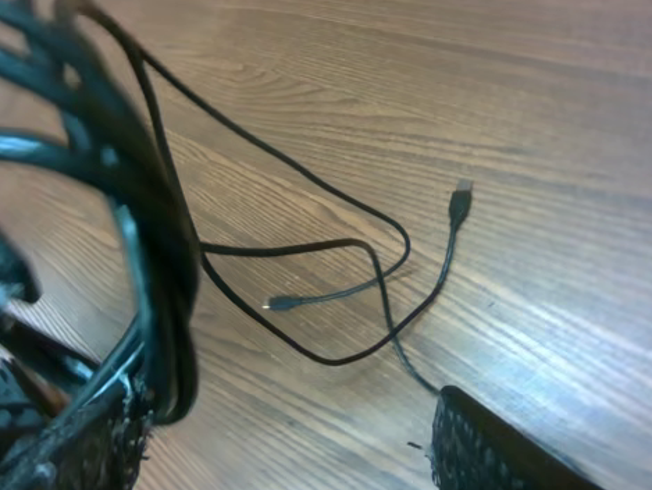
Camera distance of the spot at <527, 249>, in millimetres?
About 387 millimetres from the camera.
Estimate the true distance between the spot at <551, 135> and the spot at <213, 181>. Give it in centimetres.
I get 36.1 centimetres.
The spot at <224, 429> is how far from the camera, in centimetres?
Around 43.0 centimetres.
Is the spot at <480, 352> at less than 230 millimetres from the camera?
Nope
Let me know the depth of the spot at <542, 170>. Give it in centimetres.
Looks like 40.4 centimetres.
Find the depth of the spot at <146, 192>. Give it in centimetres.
Roughly 7.9 centimetres.
